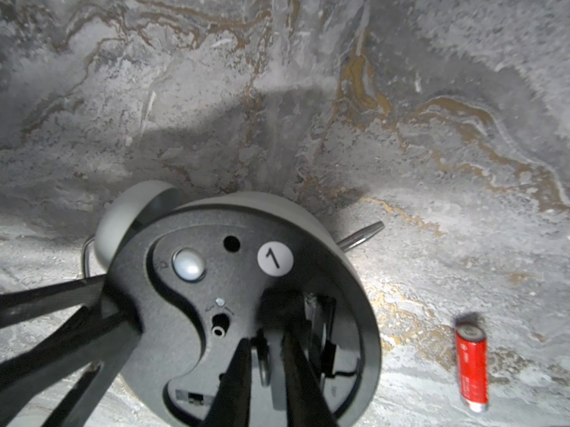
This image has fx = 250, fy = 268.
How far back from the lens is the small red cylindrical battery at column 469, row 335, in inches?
Roughly 5.4 inches.
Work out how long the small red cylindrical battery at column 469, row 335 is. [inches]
Roughly 2.0 inches.
